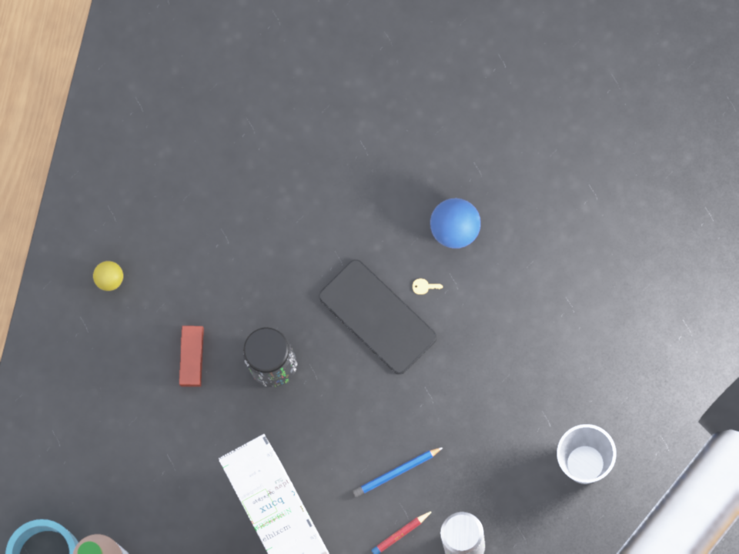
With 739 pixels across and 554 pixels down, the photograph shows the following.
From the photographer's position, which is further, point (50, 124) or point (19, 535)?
point (50, 124)

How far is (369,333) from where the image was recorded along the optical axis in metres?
3.487

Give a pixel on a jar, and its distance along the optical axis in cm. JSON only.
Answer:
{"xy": [269, 357], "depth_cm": 339.0}

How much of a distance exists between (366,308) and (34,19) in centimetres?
105.5

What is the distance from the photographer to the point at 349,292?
11.488ft

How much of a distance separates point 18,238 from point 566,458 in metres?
1.159

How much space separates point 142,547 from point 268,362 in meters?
0.303

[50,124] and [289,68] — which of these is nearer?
[289,68]

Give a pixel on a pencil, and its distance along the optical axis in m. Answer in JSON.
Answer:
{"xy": [399, 534], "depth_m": 3.422}

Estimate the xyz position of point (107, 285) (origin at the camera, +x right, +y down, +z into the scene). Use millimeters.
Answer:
(-349, 12, 3500)

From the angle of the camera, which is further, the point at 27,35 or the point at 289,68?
the point at 27,35

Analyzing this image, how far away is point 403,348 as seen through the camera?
3.479m

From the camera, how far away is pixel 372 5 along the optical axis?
141.78 inches

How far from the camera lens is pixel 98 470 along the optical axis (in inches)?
136.81

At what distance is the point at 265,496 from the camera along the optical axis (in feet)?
10.613

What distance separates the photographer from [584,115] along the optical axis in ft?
11.635

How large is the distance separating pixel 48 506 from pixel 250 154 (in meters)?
0.547

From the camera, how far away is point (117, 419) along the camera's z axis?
3.489 metres

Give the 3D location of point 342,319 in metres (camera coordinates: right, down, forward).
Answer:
(-0.035, 0.057, 3.493)
